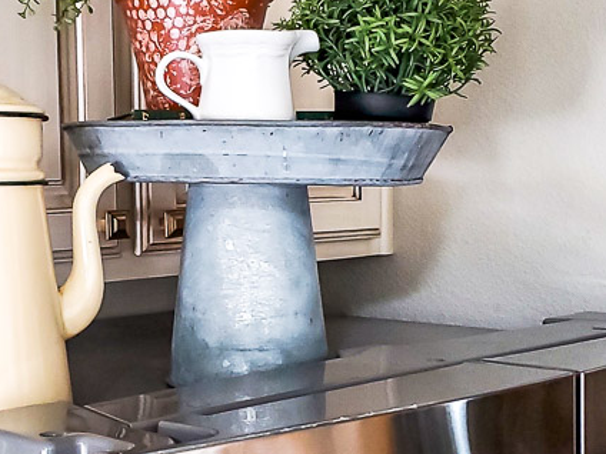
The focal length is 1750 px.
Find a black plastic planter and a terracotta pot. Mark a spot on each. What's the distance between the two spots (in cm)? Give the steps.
Black plastic planter: at (380, 107), depth ≈ 146.0 cm
Terracotta pot: at (186, 12), depth ≈ 152.4 cm
Offset across the image ≈ 18.2 cm
Depth offset = 152.4 - 146.0 = 6.4 cm
Distance = sqrt(offset across the image^2 + depth offset^2) = sqrt(18.2^2 + 6.4^2) = 19.3 cm
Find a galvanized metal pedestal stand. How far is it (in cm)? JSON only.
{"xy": [252, 223], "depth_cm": 147.9}
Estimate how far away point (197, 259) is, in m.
1.493
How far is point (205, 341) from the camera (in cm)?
147.5
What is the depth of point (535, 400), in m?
1.357
